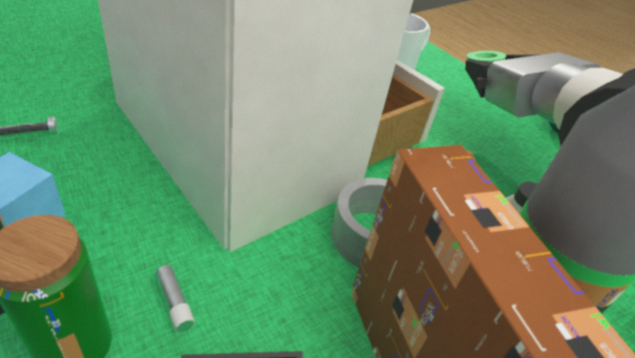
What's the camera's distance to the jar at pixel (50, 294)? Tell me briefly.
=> Somewhere near 28.4 cm.
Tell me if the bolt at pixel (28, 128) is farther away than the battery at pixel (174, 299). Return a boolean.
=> True
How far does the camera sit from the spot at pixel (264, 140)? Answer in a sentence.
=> The spot at pixel (264, 140) sits about 40.5 cm away.
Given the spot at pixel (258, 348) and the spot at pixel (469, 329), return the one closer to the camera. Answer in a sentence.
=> The spot at pixel (469, 329) sits closer.
